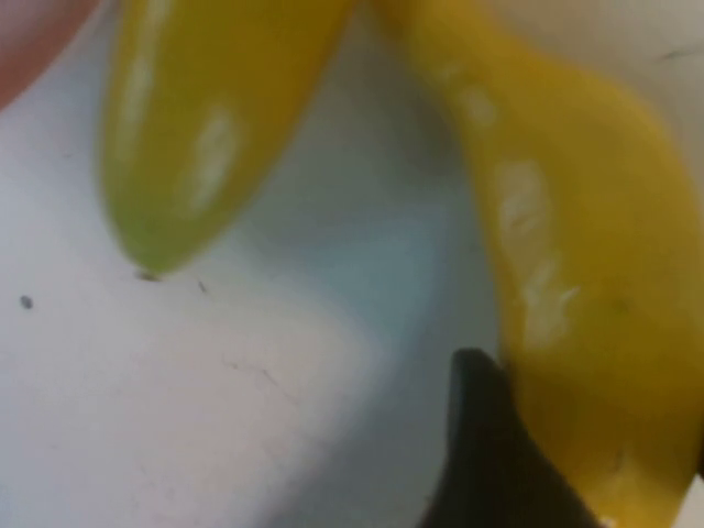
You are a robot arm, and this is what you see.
What is the depth value of the spot at x=285, y=186?
Answer:
roughly 14.0 cm
quick q: the spot at x=504, y=421 farther from cam than the spot at x=131, y=414?
Answer:
no
Guess how far the spot at x=156, y=411 is from the lens.
Answer:
roughly 16.3 cm
Of the spot at x=504, y=447 and the spot at x=356, y=460, which is a longer way from the camera?
Answer:
the spot at x=356, y=460
I need to know: is the spot at x=428, y=234 over 19 cm from the camera?
Answer:
no
